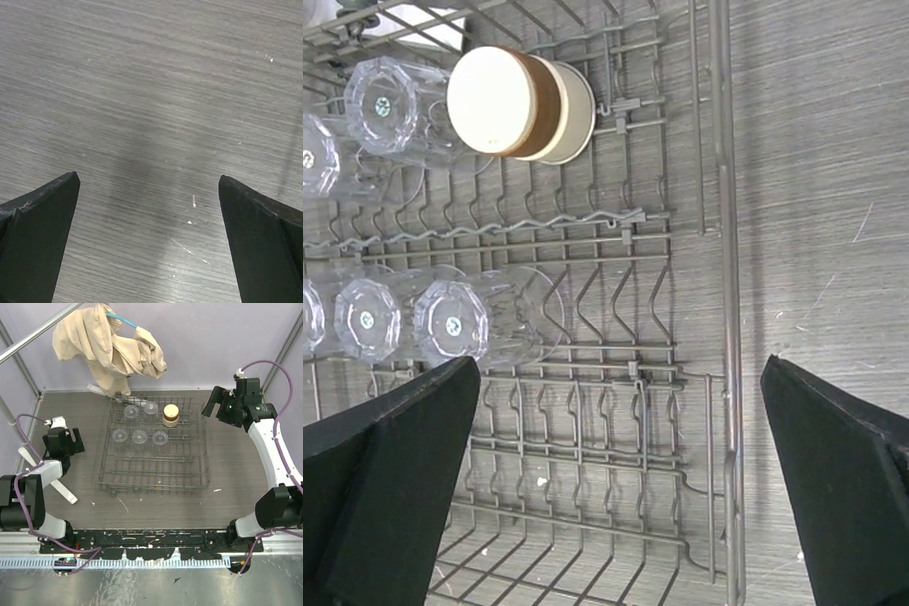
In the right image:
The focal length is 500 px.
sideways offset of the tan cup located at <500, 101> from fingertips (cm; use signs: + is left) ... 7.8
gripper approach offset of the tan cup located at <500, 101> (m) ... 0.220
